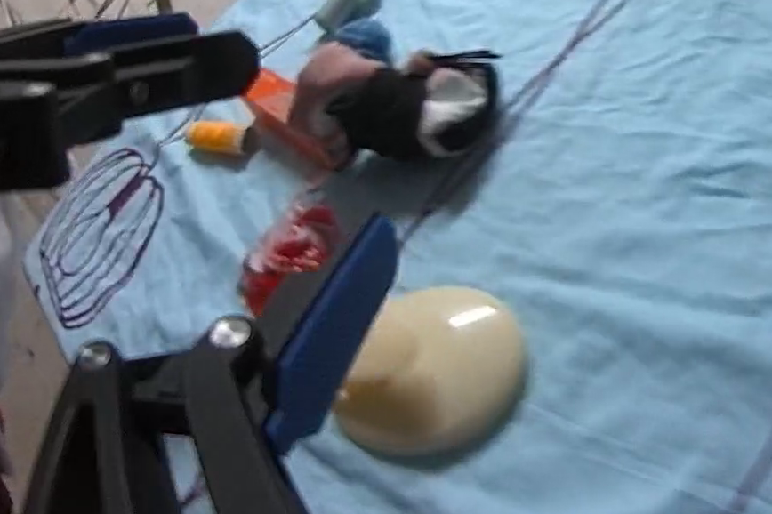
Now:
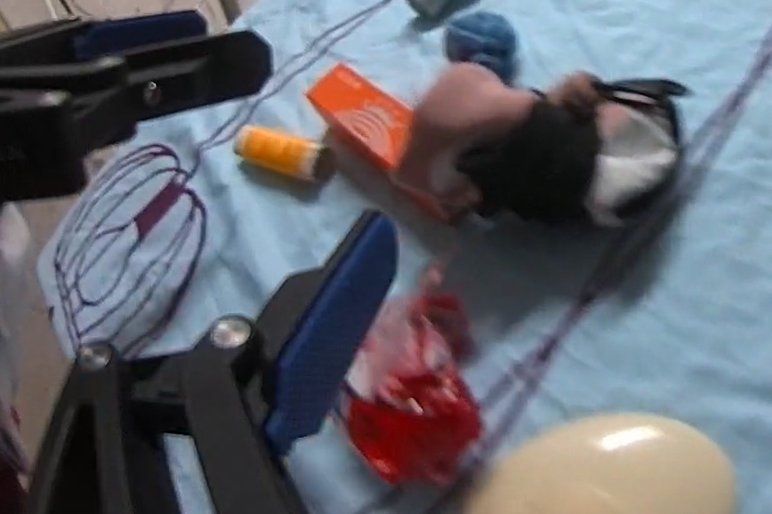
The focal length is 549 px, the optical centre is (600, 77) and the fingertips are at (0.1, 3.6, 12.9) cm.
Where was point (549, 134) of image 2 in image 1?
[390, 88]
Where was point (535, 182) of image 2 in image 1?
[384, 124]
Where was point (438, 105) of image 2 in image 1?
[312, 70]
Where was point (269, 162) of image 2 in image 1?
[210, 145]
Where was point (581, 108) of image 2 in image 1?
[415, 70]
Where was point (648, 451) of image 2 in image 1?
[454, 310]
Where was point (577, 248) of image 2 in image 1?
[423, 177]
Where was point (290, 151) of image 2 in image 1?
[225, 133]
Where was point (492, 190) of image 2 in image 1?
[354, 133]
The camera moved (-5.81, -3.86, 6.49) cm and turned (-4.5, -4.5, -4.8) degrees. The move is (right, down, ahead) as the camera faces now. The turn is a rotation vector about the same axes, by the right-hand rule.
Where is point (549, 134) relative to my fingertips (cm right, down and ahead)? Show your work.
Same point in image 1: (390, 88)
Lens distortion: too large to triangulate
Depth by eye ≈ 16.6 cm
Right of the camera = (x - centre x) · depth / focal length = (549 - 600) · 16.6 / 549 = -1.5 cm
Down from the camera = (y - centre y) · depth / focal length = (134 - 77) · 16.6 / 549 = 1.7 cm
Offset = (right, down, depth) - fingertips = (-1.5, 1.7, 16.6) - (0.1, 3.6, 12.9) = (-1.6, -1.9, 3.7) cm
If I closed now, would that point be between the fingertips? no
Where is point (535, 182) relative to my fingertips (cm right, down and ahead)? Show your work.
Same point in image 1: (384, 124)
Lens distortion: small
Corrected for the turn = (384, 124) rotated by (4.5, 4.5, 4.8) degrees = (432, 64)
Shift in y = 64 - 182 = -118 px
Pixels from centre = 64 - 77 = -13 px
Depth = (focal length · move down - pixels from centre · move ahead) / shift = (549 · (-3.86) - (-13) · 6.49) / (-118) = (-2119.14 - (-84.37)) / (-118) = -2034.77 / (-118) = 17.2 cm
Right of the camera = (x - centre x) · depth / focal length = (535 - 600) · 17.2 / 549 = -2.0 cm
Down from the camera = (y - centre y) · depth / focal length = (182 - 77) · 17.2 / 549 = 3.3 cm
Offset = (right, down, depth) - fingertips = (-2.0, 3.3, 17.2) - (0.1, 3.6, 12.9) = (-2.1, -0.3, 4.3) cm
If I closed now, would that point be between the fingertips? no
